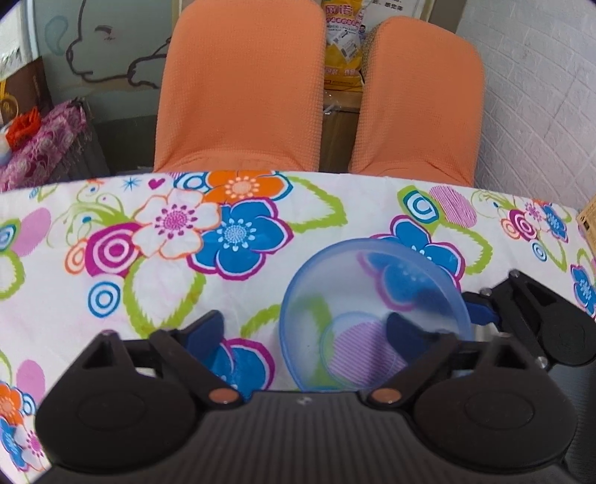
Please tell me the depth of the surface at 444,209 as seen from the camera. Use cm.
It's about 24.3 cm away.
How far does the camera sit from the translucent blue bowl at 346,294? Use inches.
5.9 in or so.
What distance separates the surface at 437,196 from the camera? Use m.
About 0.253 m from the camera.
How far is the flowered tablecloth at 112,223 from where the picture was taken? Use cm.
17.9 cm, roughly.
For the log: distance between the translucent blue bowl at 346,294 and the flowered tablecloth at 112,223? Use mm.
Looks like 184 mm.
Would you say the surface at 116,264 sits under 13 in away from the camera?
yes
